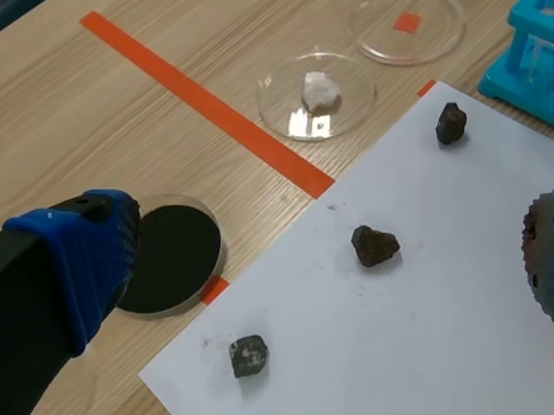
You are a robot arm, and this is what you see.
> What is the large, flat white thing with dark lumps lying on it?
A sheet of paper
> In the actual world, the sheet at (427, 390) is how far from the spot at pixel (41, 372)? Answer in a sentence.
It's about 9.3 inches.
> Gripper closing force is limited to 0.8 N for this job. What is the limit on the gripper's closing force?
0.8 N
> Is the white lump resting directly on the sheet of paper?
No, it isn't.
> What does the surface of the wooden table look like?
It is light brown with fine streaks of wood grain.
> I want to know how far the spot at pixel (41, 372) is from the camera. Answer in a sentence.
The camera is 3.4 inches from the spot at pixel (41, 372).
